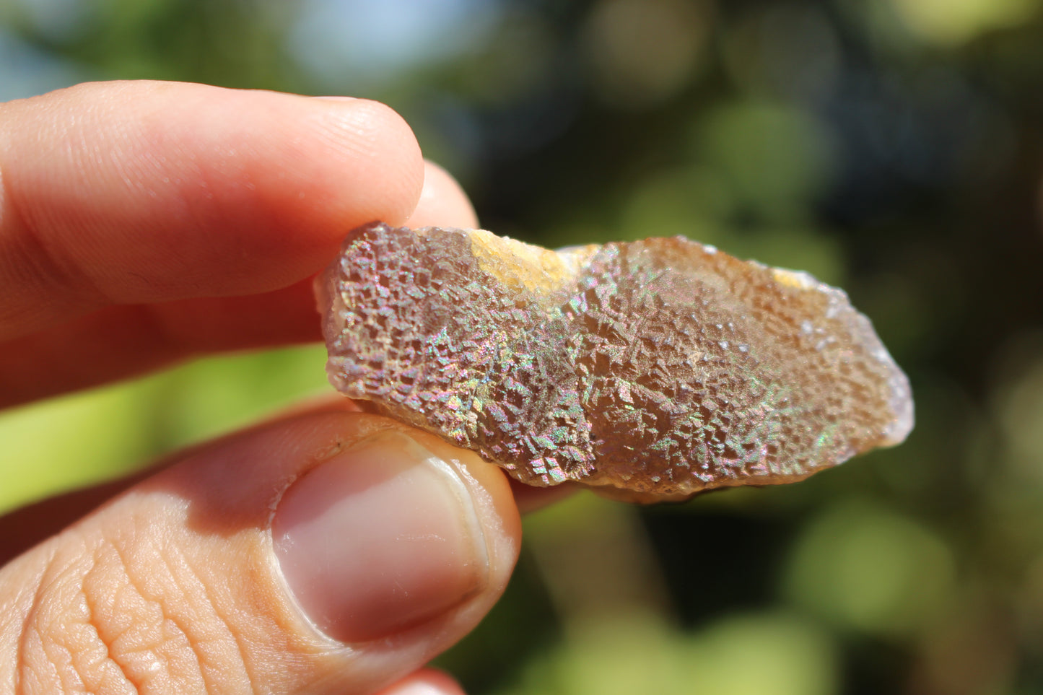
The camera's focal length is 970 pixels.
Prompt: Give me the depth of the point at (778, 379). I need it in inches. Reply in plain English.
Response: I'd say 2.9in.

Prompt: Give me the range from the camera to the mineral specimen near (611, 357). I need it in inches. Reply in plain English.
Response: 2.8in, roughly.

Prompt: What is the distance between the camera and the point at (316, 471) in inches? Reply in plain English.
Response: About 2.7in from the camera.

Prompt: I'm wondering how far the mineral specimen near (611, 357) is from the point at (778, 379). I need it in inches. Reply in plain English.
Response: That's roughly 0.5in.

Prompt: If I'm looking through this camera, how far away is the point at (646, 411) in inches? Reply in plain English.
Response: Roughly 2.8in.

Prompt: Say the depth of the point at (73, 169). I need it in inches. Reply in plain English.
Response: 2.6in or so.

